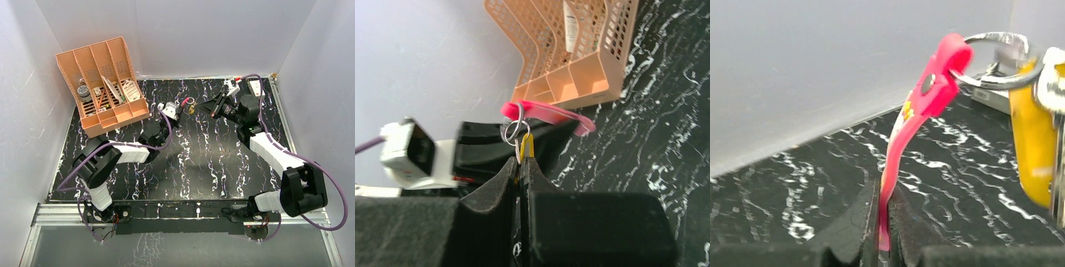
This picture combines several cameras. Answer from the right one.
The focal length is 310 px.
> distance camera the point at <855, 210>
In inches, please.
Roughly 4.2 in from the viewpoint.
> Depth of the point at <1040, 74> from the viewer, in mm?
96 mm or so.
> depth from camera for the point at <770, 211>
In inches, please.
It's 16.3 in away.
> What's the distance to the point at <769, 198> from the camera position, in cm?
Estimated at 43.5 cm.
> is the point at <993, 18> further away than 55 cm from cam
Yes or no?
yes
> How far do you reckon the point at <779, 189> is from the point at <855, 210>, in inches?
Roughly 14.8 in.
